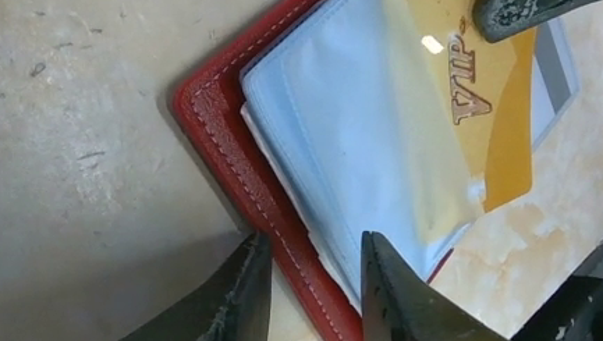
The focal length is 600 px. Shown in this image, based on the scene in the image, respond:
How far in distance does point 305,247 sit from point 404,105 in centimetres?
5.1

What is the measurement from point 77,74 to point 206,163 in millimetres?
36

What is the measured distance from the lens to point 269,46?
0.147m

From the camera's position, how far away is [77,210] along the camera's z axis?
0.405 ft

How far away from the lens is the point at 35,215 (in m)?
0.118

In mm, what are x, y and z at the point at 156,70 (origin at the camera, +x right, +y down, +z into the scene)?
(-32, -22, 133)

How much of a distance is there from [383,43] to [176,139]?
0.215ft

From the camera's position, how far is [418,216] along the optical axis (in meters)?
0.184

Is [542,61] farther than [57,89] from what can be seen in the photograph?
Yes

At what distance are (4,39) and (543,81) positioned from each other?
202 mm

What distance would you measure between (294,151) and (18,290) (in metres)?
0.068

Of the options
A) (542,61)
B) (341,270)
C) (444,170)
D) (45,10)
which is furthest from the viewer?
(542,61)

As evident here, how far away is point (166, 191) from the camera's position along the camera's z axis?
0.137 meters

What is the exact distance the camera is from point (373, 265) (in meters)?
0.121

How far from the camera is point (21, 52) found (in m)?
0.115

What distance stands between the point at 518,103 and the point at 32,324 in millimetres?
157

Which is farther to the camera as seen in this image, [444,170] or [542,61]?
[542,61]

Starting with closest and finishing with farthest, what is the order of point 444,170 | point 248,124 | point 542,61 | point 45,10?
point 45,10, point 248,124, point 444,170, point 542,61

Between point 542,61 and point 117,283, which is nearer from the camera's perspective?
point 117,283

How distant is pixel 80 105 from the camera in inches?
4.84

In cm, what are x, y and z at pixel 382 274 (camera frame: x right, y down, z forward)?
(1.5, 2.0, 11.3)

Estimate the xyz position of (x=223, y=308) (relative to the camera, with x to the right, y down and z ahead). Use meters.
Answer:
(-0.012, 0.022, 0.095)

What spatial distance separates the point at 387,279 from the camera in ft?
0.359
